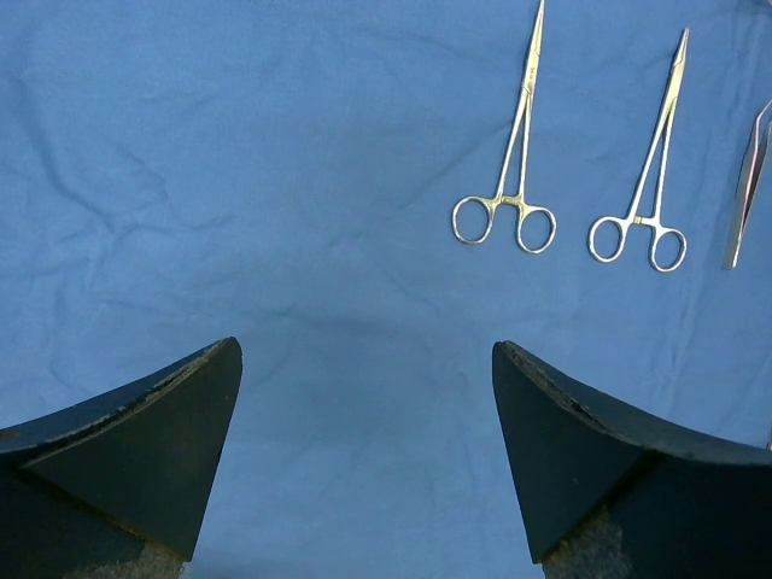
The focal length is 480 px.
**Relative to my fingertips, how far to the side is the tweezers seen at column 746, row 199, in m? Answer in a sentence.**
To be in line with the tweezers seen at column 746, row 199, the fingertips should slide 0.261 metres right.

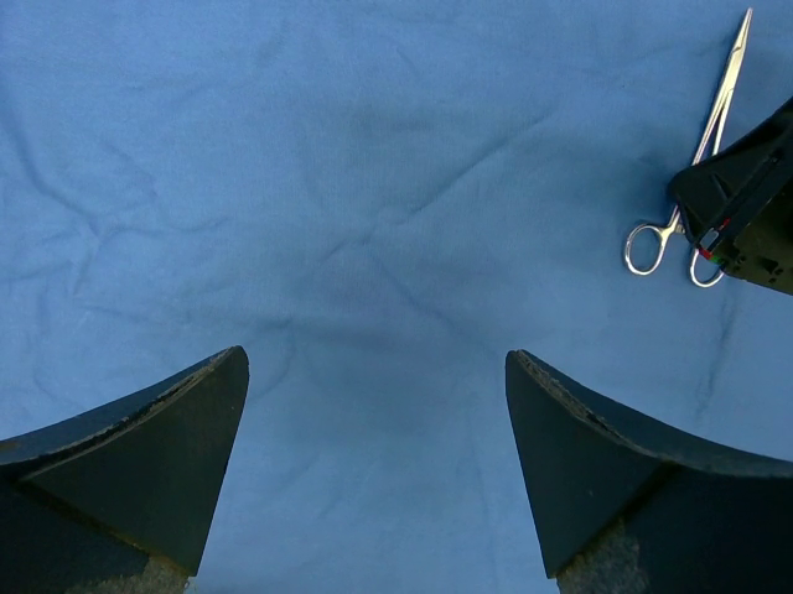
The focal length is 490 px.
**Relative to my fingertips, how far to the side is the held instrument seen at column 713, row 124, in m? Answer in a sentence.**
To be in line with the held instrument seen at column 713, row 124, the fingertips should slide 0.193 metres right.

